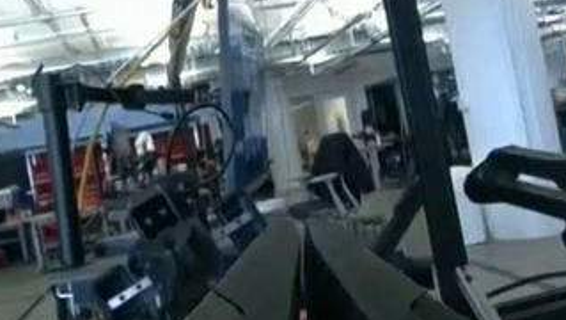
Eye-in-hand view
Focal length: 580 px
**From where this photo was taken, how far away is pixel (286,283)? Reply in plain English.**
It's 0.08 metres away.

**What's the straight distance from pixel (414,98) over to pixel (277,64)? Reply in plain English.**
~5.02 metres

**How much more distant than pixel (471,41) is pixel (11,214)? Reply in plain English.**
Approximately 1.05 metres.

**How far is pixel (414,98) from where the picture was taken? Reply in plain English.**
The depth is 0.82 metres.

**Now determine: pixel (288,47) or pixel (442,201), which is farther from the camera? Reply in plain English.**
Pixel (288,47) is farther.

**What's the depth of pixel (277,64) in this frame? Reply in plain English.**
It's 5.75 metres away.

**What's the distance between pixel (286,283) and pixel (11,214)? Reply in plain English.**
I get 6.15 metres.

